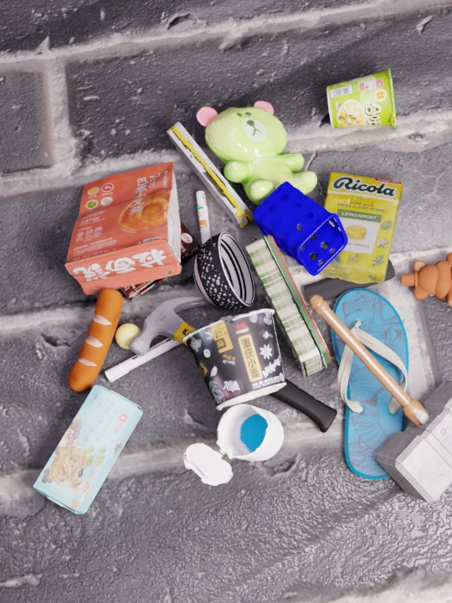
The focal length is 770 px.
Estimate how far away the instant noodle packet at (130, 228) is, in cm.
121.7
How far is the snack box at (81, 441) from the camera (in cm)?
112.6
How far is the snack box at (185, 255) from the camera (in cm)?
123.2
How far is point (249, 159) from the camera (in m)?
1.20
